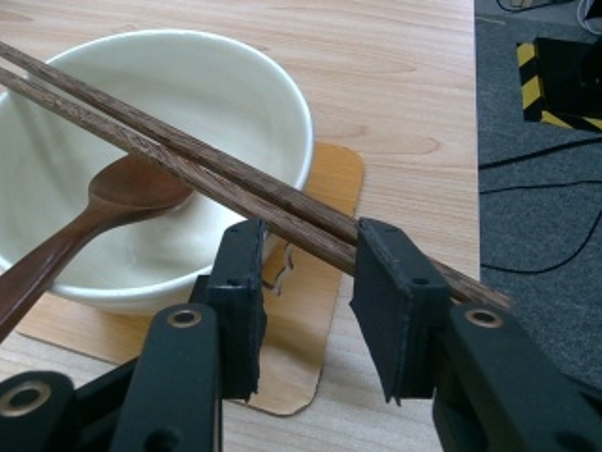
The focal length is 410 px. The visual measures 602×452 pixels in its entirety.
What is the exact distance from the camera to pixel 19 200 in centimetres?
14.6

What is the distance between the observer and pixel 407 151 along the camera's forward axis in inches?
9.17

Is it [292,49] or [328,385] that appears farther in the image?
[292,49]

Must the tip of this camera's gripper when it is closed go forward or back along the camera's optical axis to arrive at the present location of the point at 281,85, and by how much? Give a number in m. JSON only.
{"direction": "forward", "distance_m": 0.047}

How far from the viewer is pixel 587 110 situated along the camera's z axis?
43.83 inches

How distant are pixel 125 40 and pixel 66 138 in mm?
49

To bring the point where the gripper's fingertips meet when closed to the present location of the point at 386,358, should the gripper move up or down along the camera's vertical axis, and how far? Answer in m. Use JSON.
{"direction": "down", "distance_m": 0.020}

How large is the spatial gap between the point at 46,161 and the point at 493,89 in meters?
1.234

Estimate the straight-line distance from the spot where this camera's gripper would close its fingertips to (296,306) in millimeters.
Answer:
74

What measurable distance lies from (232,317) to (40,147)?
0.136m

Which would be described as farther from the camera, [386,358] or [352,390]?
[352,390]

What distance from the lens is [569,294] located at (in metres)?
0.860

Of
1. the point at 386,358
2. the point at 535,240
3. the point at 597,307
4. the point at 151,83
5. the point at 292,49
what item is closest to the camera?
the point at 386,358

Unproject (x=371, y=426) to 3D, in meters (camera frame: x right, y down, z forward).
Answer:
(0.027, 0.078, 0.160)

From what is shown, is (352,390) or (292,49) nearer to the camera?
(352,390)

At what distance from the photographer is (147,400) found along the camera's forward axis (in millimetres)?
52

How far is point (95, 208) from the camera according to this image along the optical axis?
14.0 centimetres

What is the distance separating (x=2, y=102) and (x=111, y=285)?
0.265ft

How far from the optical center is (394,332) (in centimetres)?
7.8

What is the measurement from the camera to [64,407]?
0.052 m

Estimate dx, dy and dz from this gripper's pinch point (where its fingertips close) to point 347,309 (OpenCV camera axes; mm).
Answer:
(19, 31, 71)

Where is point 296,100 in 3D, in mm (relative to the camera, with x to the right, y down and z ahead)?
(-2, -47, 153)

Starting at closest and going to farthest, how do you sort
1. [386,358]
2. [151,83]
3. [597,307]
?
[386,358]
[151,83]
[597,307]

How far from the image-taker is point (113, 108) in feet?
0.440

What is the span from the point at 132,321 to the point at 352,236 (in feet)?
0.379

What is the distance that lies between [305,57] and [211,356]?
24.9cm

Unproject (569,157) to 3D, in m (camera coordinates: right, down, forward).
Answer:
(0.659, -0.170, 1.045)
